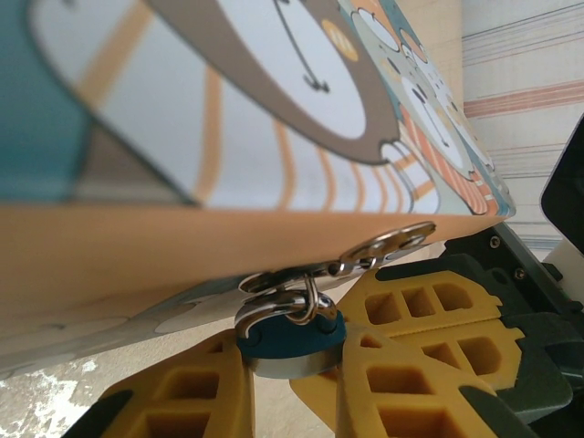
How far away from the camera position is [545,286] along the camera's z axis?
12.3cm

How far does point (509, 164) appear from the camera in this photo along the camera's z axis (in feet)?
1.883

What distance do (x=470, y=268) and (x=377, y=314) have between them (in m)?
0.037

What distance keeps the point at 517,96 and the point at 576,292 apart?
0.547m

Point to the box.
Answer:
[275, 101]

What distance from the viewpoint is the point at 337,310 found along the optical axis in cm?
8.5

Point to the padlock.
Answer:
(290,340)

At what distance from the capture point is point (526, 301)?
0.121 m

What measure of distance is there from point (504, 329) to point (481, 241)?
0.150 ft

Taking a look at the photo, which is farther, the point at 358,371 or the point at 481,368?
the point at 481,368

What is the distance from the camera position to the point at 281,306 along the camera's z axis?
0.072 m

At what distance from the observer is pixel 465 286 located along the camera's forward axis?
0.116 m

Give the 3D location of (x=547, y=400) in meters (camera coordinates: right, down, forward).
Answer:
(0.067, 0.047, 0.091)

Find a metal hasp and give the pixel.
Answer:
(383,247)

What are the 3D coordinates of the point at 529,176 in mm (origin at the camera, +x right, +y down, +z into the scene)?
(384, -64, 560)

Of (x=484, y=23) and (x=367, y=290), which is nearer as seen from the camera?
(x=367, y=290)

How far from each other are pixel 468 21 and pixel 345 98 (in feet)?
2.184

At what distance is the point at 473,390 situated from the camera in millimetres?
61

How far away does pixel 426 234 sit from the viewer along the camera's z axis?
0.257 ft

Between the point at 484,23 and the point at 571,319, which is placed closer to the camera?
the point at 571,319
